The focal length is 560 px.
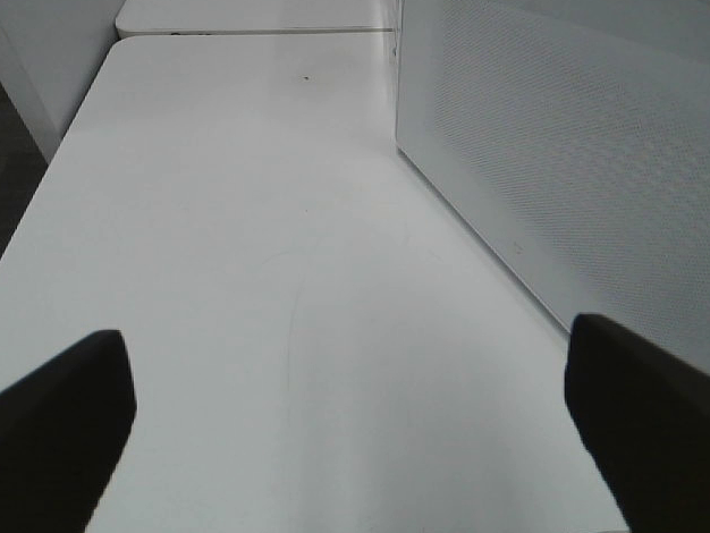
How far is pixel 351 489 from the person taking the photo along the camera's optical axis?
1.156 feet

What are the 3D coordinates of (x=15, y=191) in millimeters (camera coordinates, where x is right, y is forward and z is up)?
(-921, 1518, 205)

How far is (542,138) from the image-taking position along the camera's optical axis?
1.170ft

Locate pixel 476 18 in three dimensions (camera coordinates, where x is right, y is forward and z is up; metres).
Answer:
(0.081, 0.366, 0.164)

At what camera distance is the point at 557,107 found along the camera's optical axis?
0.334 meters

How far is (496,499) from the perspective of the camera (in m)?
0.348

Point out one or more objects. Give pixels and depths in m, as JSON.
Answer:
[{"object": "table", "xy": [252, 243], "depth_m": 0.478}, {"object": "white perforated panel", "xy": [557, 141], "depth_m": 0.346}]

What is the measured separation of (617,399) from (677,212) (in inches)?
8.82

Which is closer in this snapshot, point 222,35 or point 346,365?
point 346,365

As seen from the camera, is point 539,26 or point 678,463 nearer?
point 678,463

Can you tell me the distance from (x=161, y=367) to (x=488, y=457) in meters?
0.231

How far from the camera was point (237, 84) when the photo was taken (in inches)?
24.66

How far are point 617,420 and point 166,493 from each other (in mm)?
316

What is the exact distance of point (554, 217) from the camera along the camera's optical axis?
377mm

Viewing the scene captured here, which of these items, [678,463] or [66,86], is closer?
[678,463]

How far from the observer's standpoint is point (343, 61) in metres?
0.652

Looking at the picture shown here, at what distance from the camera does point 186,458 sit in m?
0.365

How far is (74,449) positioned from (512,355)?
35.0cm
